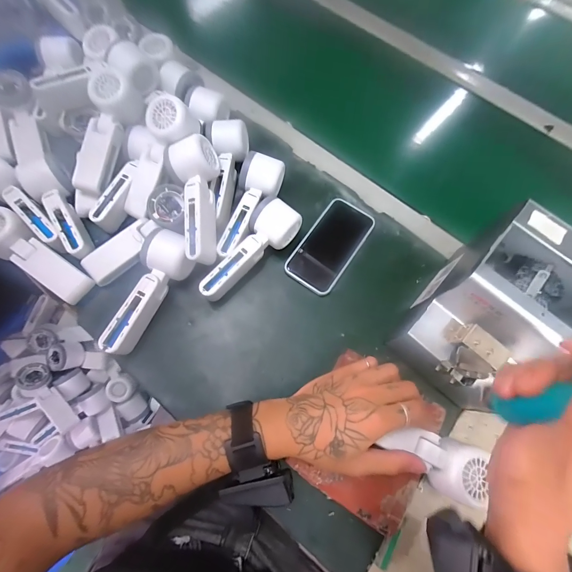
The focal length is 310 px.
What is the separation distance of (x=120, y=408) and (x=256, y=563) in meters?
0.45

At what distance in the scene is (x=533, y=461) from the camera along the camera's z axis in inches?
7.45

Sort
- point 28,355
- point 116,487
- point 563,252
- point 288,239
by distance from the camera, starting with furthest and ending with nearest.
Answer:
point 28,355
point 288,239
point 563,252
point 116,487

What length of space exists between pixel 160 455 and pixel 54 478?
3.51 inches

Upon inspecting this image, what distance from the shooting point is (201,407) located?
0.38 m

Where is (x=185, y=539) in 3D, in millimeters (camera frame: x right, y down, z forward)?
(-137, 348, 425)

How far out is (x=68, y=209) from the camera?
40.7 centimetres

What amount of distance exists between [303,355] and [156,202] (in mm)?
276

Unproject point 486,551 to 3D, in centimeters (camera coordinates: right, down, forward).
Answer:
(14.6, 19.3, 22.5)

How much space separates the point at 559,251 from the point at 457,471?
0.779 feet

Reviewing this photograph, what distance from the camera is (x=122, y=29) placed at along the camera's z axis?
0.49 metres

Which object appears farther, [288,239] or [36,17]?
[36,17]

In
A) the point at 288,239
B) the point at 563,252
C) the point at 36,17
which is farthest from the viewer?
the point at 36,17

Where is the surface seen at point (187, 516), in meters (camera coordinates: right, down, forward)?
(-0.140, 0.326, 0.438)

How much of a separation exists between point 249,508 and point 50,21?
925 mm

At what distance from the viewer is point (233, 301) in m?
0.43

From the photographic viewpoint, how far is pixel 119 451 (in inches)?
11.41

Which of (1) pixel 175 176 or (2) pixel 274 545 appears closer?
(1) pixel 175 176

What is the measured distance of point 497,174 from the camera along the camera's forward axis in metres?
0.63

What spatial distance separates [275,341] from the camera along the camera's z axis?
1.352ft

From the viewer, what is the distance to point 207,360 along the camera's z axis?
1.319 feet

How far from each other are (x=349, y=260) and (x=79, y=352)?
24.69 inches

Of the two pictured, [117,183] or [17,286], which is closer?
[117,183]
